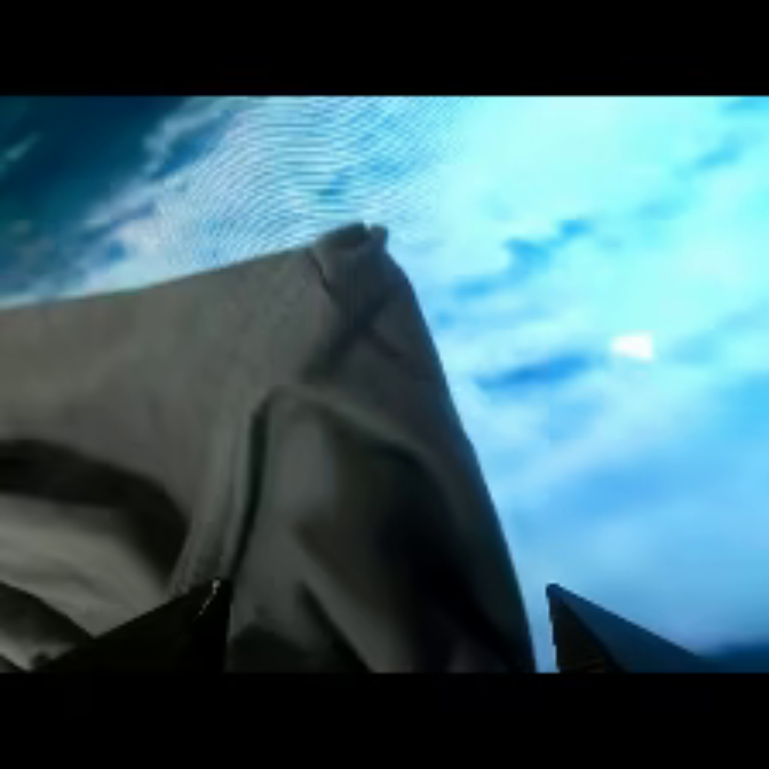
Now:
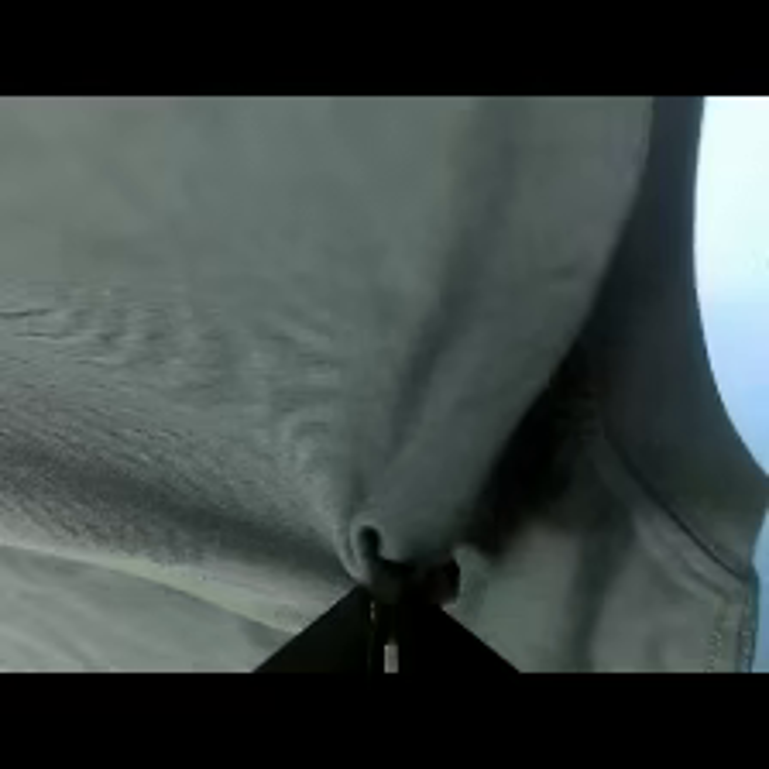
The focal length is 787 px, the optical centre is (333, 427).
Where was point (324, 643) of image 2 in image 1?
on the gripper
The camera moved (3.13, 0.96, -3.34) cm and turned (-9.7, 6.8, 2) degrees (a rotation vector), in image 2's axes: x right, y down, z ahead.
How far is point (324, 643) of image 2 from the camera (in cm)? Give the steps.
Same point in image 1: it moves with the camera, so can't triangulate
Depth ~ 14.9 cm
